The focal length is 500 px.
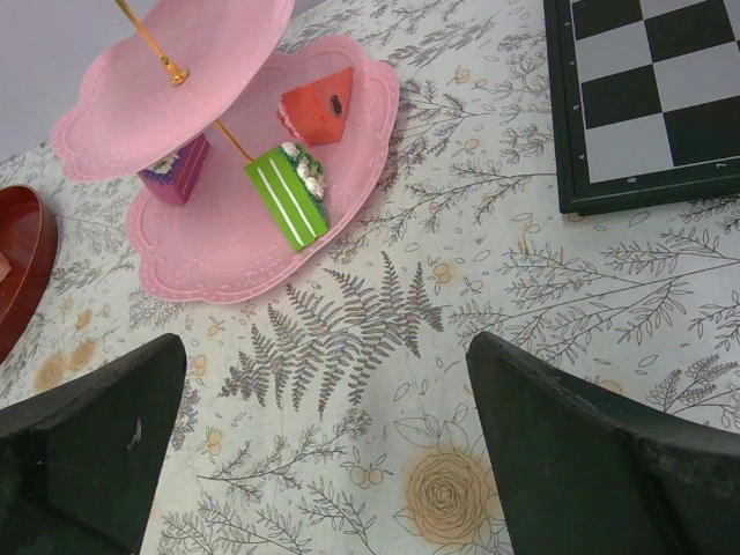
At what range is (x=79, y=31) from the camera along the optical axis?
53.0 centimetres

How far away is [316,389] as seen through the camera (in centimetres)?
29.8

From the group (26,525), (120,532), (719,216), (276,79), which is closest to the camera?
(26,525)

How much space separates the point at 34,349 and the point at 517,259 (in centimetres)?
43.9

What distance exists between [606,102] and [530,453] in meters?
0.24

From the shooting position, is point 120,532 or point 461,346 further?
point 461,346

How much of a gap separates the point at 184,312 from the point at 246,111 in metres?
0.20

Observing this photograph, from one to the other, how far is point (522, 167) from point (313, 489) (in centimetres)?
22.4

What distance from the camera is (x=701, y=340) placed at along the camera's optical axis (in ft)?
0.75

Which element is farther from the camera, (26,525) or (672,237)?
(672,237)

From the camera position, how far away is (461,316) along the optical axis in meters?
0.28

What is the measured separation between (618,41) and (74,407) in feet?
1.08

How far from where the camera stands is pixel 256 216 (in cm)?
39.1

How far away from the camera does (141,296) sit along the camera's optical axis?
0.41 m

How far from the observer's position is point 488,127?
0.34 metres

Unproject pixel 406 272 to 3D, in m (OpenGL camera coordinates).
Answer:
(0.022, 0.003, -0.311)

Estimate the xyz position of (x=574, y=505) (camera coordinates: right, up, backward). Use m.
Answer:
(0.035, -0.040, -0.089)

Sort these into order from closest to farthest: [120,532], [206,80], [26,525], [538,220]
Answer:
[26,525]
[120,532]
[538,220]
[206,80]

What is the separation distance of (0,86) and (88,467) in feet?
2.32

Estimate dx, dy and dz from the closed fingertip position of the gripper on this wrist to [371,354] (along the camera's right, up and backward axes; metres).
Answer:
(0.014, -0.025, -0.146)

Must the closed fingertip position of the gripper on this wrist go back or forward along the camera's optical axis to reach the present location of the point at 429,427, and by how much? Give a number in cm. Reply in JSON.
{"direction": "forward", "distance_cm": 11.2}

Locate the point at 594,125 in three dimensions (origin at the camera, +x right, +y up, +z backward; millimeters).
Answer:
(120, 82, -280)

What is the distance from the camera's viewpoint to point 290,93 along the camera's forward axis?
14.52 inches

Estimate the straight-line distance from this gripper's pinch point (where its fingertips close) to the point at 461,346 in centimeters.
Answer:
14.1

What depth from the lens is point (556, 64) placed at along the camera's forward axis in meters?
0.31

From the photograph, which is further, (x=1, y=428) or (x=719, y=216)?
(x=719, y=216)

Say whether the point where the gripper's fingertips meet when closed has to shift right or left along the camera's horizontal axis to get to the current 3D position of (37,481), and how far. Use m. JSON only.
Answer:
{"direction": "left", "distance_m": 0.037}
